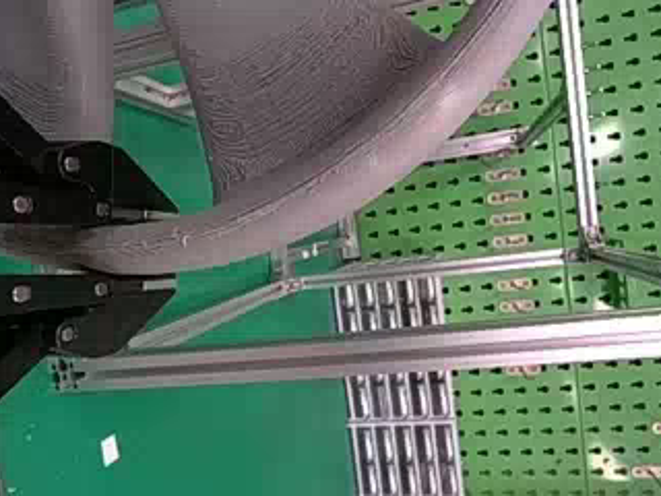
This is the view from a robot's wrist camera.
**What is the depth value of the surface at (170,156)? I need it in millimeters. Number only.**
442

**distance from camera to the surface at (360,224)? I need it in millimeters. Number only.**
1068

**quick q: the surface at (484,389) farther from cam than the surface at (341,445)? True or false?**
True

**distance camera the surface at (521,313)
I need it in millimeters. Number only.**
991

